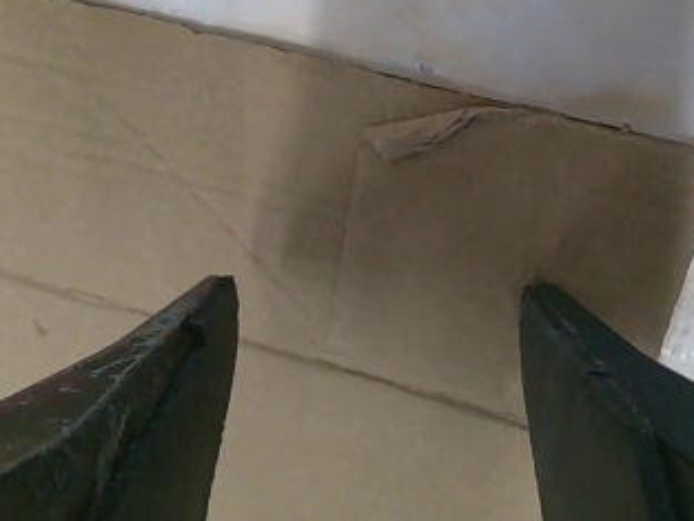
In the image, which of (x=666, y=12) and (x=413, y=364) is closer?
(x=666, y=12)

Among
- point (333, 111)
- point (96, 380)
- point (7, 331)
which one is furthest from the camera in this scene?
point (7, 331)

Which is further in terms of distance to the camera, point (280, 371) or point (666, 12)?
point (280, 371)

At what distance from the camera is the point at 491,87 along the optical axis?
14.0 centimetres

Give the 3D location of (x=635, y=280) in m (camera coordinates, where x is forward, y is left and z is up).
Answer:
(0.148, -0.050, -0.003)

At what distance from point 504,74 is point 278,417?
8.5 cm

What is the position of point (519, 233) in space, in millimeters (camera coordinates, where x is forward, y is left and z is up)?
(150, -30, 5)

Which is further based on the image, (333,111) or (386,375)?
(386,375)

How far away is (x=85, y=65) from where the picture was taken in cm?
15.8

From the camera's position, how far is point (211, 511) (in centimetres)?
19.7

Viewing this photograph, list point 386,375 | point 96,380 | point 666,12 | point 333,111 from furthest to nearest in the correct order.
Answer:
point 386,375, point 333,111, point 666,12, point 96,380

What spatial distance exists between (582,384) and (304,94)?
7.2 cm

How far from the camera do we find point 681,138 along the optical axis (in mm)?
135

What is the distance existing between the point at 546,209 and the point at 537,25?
1.24 inches

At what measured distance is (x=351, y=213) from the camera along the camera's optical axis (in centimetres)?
15.6

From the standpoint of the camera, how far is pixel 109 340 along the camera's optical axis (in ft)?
0.60

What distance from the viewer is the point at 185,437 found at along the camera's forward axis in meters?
0.12

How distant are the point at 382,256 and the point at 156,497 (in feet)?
0.23

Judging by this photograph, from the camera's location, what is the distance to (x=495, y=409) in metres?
0.17

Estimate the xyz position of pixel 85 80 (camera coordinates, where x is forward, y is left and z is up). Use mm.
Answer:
(159, 48, 33)

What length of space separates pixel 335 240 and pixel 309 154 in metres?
0.02

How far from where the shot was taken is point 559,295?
0.14 metres
